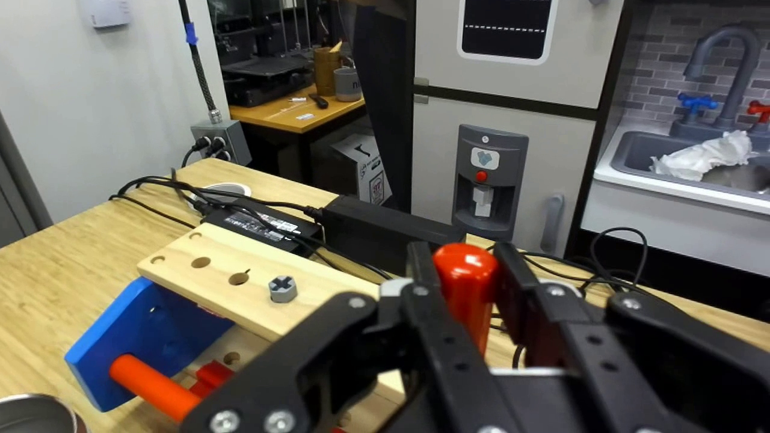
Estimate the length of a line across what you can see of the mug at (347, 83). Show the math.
True size ~ 9.8 cm
Opposite edges: (346, 68), (349, 101)
Size in the image = sqrt((349 - 346)**2 + (101 - 68)**2) = 33 px
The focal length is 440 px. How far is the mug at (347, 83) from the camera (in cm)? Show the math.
Distance from the camera = focal length * true size / size in the image = 440 * 9.8 / 33 = 130.7 cm
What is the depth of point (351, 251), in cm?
53.5
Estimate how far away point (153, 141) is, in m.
1.13
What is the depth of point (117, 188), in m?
1.09
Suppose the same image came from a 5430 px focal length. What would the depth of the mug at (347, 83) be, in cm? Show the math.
Distance from the camera = focal length * true size / size in the image = 5430 * 9.8 / 33 = 1612.5 cm
